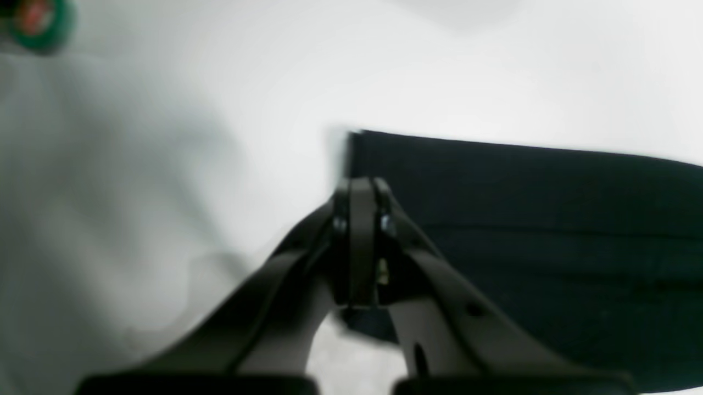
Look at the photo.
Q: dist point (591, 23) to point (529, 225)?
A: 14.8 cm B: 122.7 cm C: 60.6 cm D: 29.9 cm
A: A
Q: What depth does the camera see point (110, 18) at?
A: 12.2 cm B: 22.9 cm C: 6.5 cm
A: B
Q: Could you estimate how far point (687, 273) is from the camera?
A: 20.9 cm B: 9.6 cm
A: A
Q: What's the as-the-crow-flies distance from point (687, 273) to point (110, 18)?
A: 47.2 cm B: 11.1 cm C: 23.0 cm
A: A
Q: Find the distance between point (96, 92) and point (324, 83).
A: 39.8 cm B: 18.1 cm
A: B
